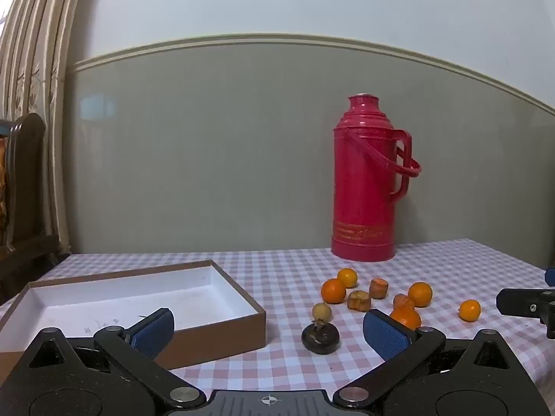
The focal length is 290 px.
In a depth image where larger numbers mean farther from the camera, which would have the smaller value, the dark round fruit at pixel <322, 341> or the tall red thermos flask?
The dark round fruit
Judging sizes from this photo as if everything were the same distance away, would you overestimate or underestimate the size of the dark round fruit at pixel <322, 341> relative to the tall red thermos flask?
Overestimate
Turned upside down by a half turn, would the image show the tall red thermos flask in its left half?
Yes
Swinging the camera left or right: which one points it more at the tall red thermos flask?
Right
